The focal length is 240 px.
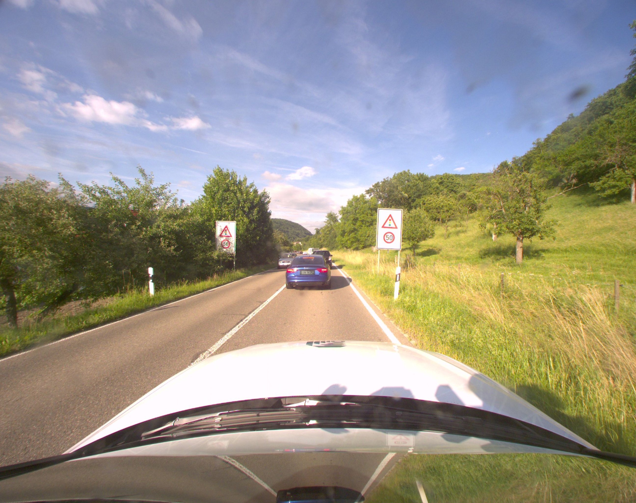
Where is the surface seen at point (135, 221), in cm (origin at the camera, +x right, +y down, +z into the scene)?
(-940, -143, 1195)

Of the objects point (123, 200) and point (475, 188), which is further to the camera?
point (475, 188)

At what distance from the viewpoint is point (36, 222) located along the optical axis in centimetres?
741

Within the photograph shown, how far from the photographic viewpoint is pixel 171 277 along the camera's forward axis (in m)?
12.5

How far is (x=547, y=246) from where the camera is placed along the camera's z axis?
15.1 meters

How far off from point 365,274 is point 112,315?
452 inches

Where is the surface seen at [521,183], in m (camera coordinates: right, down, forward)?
(10.40, -3.41, 12.44)

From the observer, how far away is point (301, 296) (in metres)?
8.17

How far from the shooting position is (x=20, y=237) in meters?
7.09

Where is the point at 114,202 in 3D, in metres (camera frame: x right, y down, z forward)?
(-10.12, -2.26, 11.61)

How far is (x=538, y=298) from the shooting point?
5.53 m

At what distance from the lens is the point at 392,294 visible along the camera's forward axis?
7869 mm

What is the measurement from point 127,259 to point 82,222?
2.15 metres

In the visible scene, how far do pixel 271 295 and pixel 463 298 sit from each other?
5957 millimetres

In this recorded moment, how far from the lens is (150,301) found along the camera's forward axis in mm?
6841

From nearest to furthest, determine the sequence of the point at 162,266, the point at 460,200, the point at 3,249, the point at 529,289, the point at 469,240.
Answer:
the point at 529,289 < the point at 3,249 < the point at 162,266 < the point at 469,240 < the point at 460,200

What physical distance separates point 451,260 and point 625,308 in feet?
53.3

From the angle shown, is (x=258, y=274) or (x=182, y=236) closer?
(x=182, y=236)

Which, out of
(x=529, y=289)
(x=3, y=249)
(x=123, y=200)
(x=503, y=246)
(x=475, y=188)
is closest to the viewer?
(x=529, y=289)

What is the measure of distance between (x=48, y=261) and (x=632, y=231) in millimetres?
27818

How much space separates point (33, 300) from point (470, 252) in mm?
27413

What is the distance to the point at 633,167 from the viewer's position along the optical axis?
76.1 ft

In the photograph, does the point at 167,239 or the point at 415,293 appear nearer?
the point at 415,293
